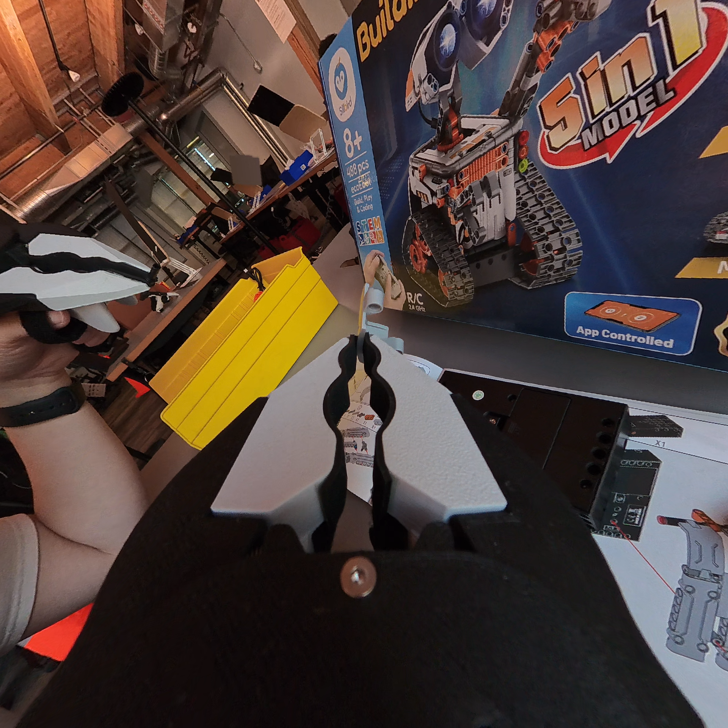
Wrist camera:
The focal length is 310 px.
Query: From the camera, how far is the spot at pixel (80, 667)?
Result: 44 millimetres
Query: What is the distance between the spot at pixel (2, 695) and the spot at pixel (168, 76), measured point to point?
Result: 7169 millimetres
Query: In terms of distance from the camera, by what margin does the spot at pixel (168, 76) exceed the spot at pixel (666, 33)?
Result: 4680 millimetres
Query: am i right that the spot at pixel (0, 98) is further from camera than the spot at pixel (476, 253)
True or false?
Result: true
